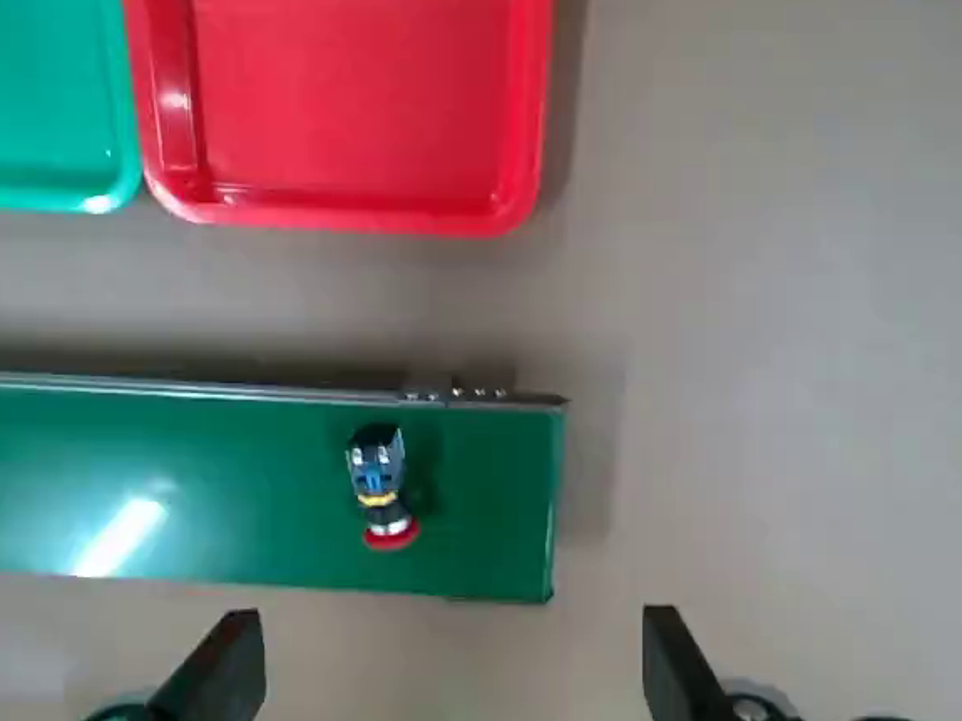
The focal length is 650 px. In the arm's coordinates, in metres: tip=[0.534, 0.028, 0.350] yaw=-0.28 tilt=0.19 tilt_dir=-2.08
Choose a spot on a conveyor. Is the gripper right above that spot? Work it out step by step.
Conveyor: at (258, 542)
Where the gripper would land: (503, 321)
Gap right in the picture ≈ -0.181 m
Gap up in the picture ≈ -0.154 m
Picture right, in the arm's axes = (cos(yaw), sin(yaw)) = (cos(-0.28), sin(-0.28)) = (0.961, -0.276)
Picture up, in the arm's axes = (-sin(yaw), cos(yaw)) = (0.276, 0.961)
Move = gap right × picture right + gap up × picture up = -0.181 × (0.961, -0.276) + (-0.154) × (0.276, 0.961) = (-0.216, -0.098) m
Target = tip + move = (0.534, 0.028) + (-0.216, -0.098) = (0.318, -0.070) m
Distance to move = √((-0.216)² + (-0.098)²) = 0.237 m
Lined up (within 0.02 m)? 0.237 ≥ 0.02, so no
